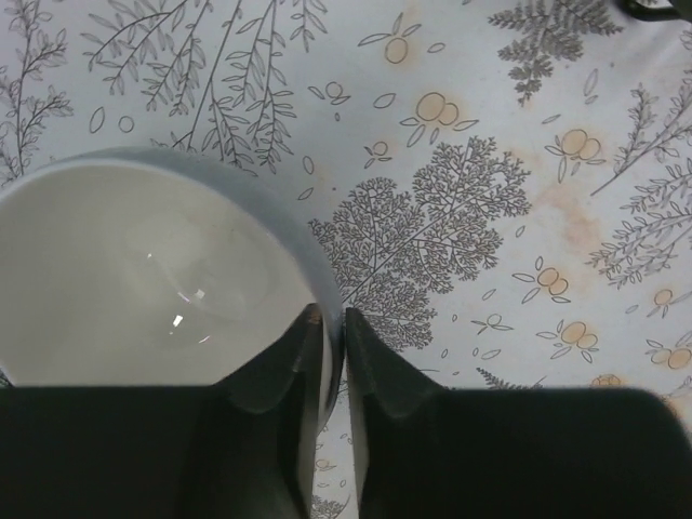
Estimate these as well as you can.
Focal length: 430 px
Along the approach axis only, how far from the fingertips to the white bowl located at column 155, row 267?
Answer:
approximately 0.5 in
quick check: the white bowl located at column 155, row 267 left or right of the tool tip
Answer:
left
